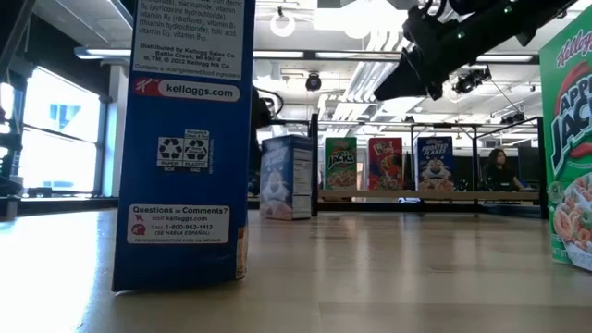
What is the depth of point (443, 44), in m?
0.424
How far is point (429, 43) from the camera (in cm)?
37.0
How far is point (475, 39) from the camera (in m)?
0.410
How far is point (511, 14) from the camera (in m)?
0.393
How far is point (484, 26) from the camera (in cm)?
40.4
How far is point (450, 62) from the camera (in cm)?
42.8
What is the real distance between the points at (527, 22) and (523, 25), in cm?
0.6
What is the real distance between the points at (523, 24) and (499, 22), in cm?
3.0
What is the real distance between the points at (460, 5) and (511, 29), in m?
0.077
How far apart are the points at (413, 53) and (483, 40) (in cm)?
9.0
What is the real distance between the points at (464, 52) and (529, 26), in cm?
7.8
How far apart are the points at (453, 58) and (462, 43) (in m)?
0.021
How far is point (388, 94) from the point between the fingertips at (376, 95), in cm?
1.9
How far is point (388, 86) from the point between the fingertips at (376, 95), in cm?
2.7
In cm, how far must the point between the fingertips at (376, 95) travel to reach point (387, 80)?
3.0
